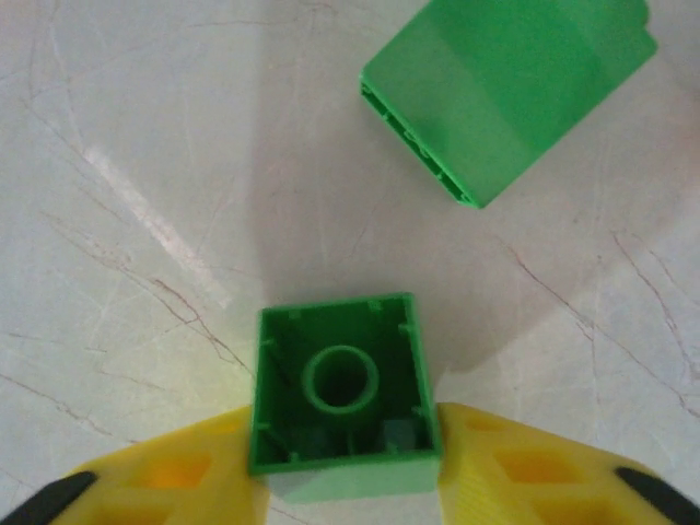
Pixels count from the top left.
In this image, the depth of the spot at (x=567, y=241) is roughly nine centimetres.
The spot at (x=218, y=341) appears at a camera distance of ten centimetres.
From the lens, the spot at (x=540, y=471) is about seven centimetres away.
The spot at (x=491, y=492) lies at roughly six centimetres from the camera.
